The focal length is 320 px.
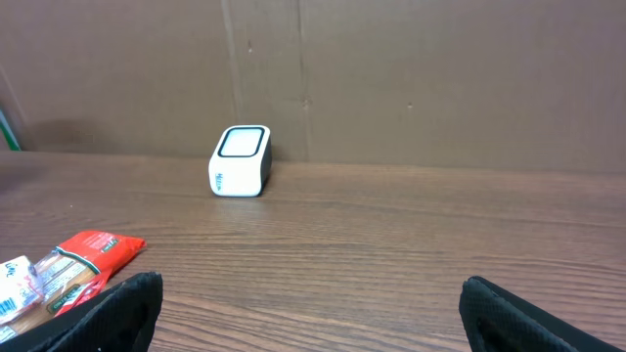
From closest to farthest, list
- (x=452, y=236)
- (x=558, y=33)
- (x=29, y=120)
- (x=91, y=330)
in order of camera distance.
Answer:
1. (x=91, y=330)
2. (x=452, y=236)
3. (x=558, y=33)
4. (x=29, y=120)

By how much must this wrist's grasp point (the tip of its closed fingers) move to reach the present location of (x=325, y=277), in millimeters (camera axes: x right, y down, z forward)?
(17, 80, 262)

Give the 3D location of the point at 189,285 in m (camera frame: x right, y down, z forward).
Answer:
(-0.137, 0.125, 0.357)

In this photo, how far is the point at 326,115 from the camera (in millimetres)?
612

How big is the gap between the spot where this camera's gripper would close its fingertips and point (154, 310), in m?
0.05

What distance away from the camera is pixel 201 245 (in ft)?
1.39

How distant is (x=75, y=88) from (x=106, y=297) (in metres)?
0.85

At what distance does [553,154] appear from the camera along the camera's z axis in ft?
1.79

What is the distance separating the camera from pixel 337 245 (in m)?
0.41

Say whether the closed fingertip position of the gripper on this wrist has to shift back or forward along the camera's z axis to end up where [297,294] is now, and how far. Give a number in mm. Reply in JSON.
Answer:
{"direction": "forward", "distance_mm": 242}

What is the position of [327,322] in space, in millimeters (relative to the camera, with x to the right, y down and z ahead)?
(16, 141, 303)

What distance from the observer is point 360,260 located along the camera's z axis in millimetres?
380

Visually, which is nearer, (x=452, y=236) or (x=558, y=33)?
(x=452, y=236)

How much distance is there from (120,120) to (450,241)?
0.73 m

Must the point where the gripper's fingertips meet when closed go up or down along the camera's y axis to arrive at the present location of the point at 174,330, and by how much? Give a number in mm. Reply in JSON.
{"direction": "down", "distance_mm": 115}

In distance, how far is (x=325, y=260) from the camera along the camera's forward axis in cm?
38.3

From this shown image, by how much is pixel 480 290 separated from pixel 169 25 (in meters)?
0.69

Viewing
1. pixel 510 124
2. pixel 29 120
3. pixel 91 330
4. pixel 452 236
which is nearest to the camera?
pixel 91 330

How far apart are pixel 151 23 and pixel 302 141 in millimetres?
374

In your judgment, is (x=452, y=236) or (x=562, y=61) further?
(x=562, y=61)

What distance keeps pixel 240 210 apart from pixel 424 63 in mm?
390

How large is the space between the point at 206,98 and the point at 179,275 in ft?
1.31

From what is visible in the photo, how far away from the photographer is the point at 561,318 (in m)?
0.29

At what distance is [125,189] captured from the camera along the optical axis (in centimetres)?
59.4

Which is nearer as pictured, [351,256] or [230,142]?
[351,256]

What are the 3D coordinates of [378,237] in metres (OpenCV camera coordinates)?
(0.090, 0.082, 0.420)

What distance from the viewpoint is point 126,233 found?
1.507 feet
